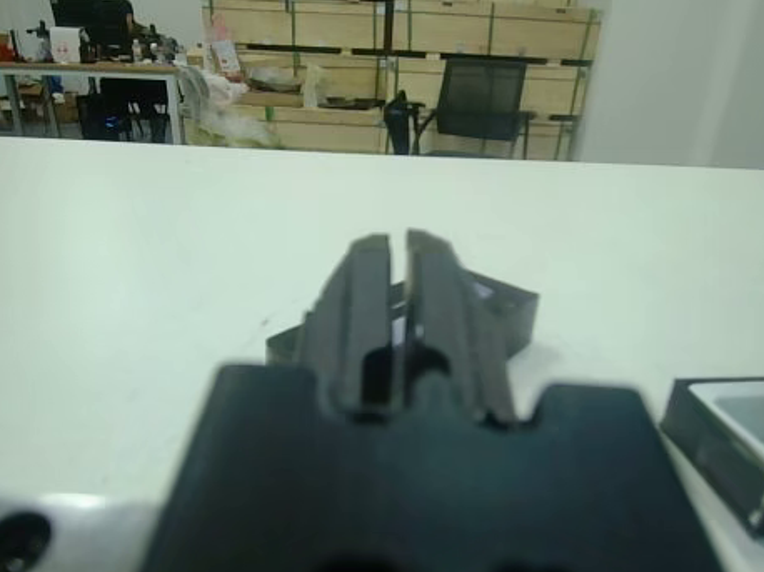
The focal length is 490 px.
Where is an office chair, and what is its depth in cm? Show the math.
Position in the image: (479, 105)
Edge pixels: (387, 105), (517, 107)
Span in the image = sqrt((517 - 387)^2 + (107 - 105)^2) = 130 px
True span ≈ 61.9 cm
Depth = focal length * true span / span in the image = 490 * 61.9 / 130 = 233.3 cm
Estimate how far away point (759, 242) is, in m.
0.391
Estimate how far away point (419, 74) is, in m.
2.467
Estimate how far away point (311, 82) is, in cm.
262.3
